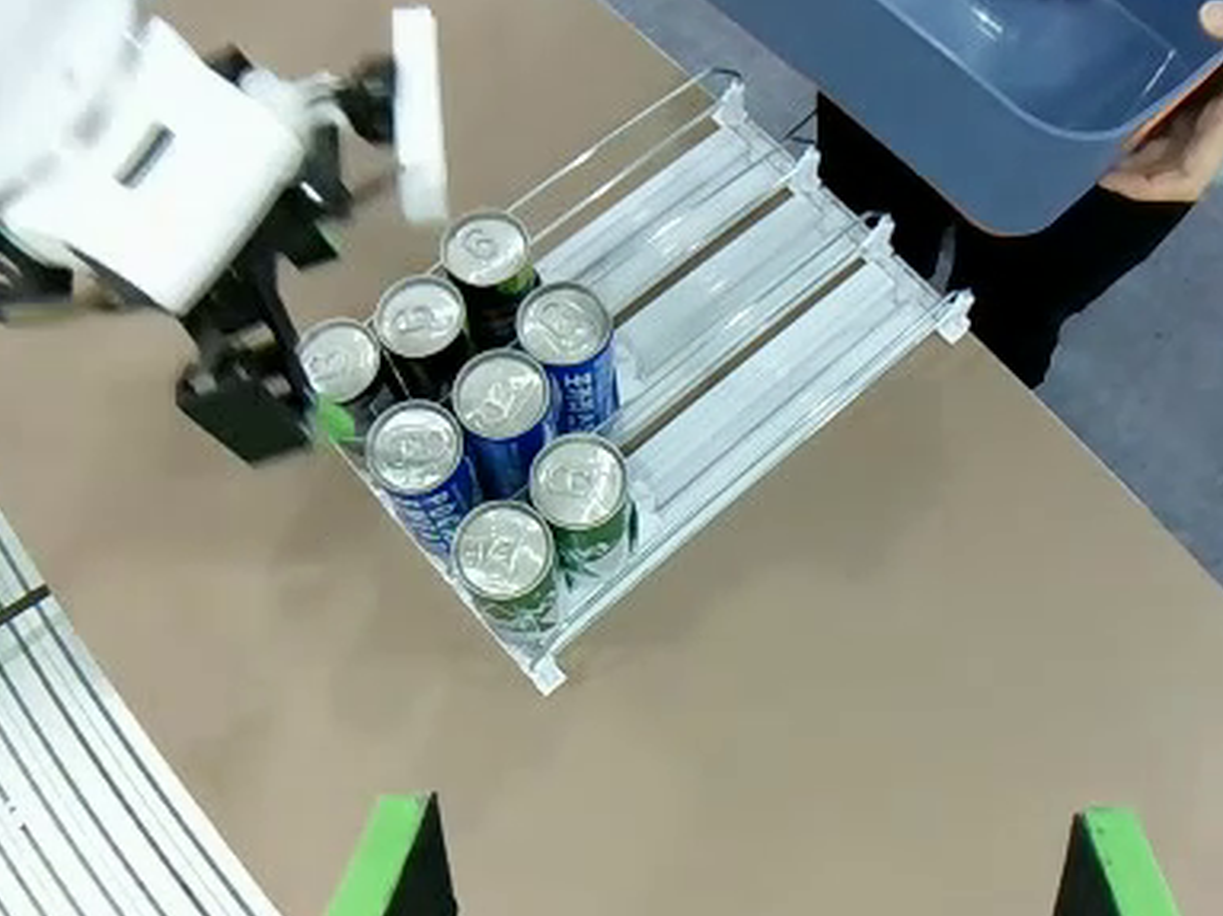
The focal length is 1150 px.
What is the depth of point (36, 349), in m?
0.737
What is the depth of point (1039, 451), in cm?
75.8
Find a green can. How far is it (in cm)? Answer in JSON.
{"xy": [579, 473], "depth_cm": 58.9}
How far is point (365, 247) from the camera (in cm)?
77.3
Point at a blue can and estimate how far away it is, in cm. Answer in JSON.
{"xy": [499, 387], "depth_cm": 59.9}
